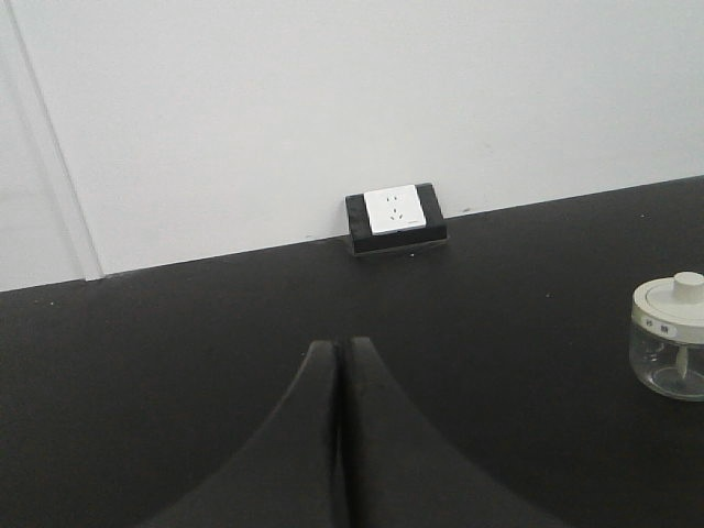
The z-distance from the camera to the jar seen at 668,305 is 44 cm.
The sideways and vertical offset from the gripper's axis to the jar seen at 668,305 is 27 cm right and 14 cm down.
